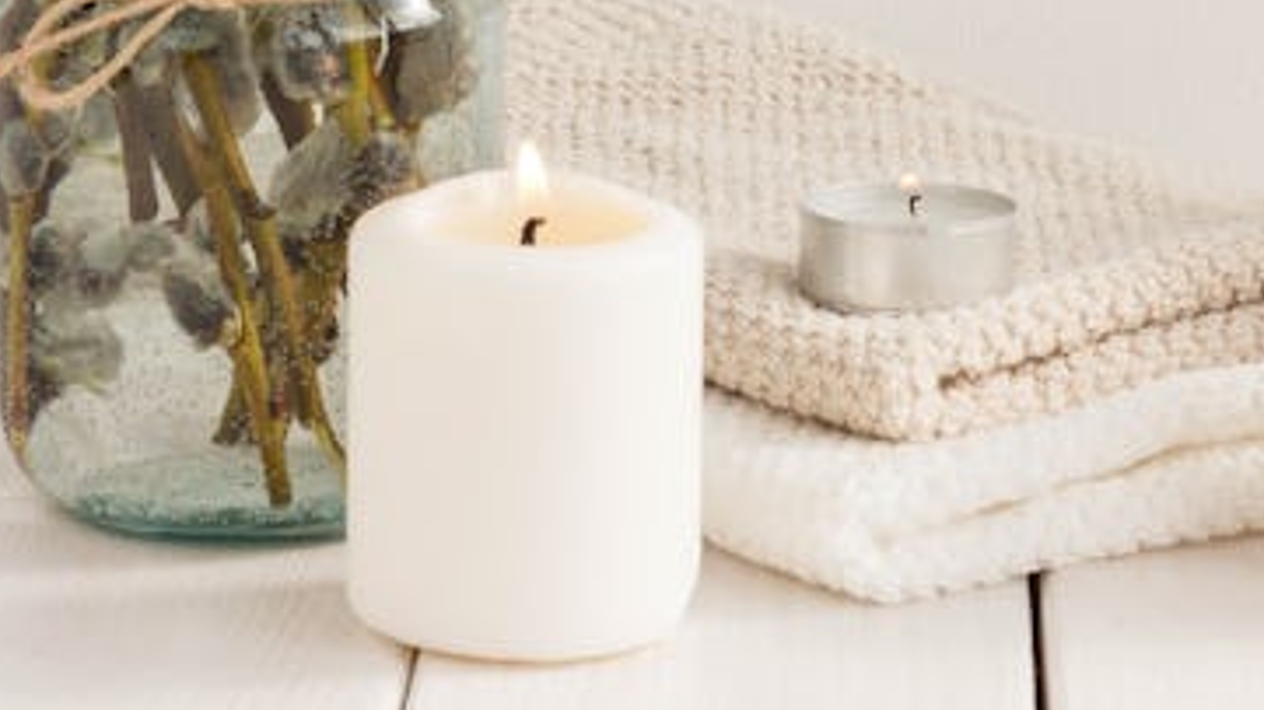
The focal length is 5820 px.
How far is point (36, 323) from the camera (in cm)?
107.8
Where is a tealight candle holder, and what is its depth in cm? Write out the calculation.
Pixel: (905, 246)
Endpoints: (800, 250), (1010, 243)
Size in pixels = sqrt((1010 - 800)^2 + (250 - 243)^2) = 210 px
Actual size: about 4.0 cm
Distance = focal length * actual size / size in pixels = 5820 * 4.0 / 210 = 110.9 cm
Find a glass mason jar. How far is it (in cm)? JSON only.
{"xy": [215, 236], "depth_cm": 106.2}
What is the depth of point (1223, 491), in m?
1.09
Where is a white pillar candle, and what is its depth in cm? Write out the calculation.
Pixel: (523, 417)
Endpoints: (523, 659), (537, 173)
Size in pixels = sqrt((537 - 523)^2 + (659 - 173)^2) = 486 px
Actual size: about 8.6 cm
Distance = focal length * actual size / size in pixels = 5820 * 8.6 / 486 = 103.0 cm
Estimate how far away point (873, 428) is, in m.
1.08
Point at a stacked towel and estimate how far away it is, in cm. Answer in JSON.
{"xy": [975, 393], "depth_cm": 109.3}
